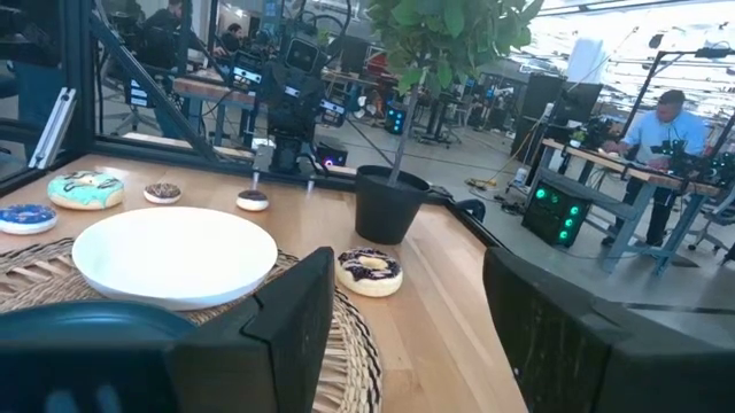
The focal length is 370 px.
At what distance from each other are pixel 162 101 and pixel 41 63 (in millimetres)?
174

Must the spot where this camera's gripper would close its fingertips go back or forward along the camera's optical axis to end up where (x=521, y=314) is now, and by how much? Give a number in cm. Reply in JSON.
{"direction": "back", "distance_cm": 2.7}

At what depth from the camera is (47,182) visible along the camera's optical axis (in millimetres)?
532

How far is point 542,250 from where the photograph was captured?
3388mm

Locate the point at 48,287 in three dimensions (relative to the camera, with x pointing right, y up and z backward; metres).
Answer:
(-0.287, -0.072, -0.333)

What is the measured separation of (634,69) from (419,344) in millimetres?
4552

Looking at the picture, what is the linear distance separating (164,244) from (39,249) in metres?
0.114

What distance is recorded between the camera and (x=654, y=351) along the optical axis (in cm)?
5.3

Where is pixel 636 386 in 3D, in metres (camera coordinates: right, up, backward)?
(0.038, -0.025, -0.053)

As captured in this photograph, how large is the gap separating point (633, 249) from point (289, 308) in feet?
13.909

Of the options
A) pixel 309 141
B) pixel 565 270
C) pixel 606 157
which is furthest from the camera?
pixel 565 270

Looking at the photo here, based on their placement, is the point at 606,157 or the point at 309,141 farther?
the point at 606,157

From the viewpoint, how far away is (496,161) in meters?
4.438

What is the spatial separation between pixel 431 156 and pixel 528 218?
1355 millimetres

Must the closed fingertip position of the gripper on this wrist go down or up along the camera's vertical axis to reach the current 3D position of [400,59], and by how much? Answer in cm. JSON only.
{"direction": "up", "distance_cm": 21.2}

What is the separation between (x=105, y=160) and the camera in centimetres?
66.3

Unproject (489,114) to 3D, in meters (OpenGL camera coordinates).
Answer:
(1.499, 1.148, -4.582)

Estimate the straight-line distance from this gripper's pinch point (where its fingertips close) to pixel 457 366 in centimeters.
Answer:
30.3

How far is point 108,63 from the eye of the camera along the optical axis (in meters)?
0.654

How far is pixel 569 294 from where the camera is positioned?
0.246 ft

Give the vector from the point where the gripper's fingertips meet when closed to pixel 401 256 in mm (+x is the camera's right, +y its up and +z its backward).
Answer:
(40, -55, -458)

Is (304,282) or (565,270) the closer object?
(304,282)

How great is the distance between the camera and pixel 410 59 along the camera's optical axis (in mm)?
479

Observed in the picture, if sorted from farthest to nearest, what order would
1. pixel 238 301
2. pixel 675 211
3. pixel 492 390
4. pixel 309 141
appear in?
pixel 675 211
pixel 309 141
pixel 238 301
pixel 492 390

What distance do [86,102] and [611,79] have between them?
4598mm

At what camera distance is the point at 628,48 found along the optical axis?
3815mm

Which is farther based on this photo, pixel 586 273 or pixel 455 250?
pixel 586 273
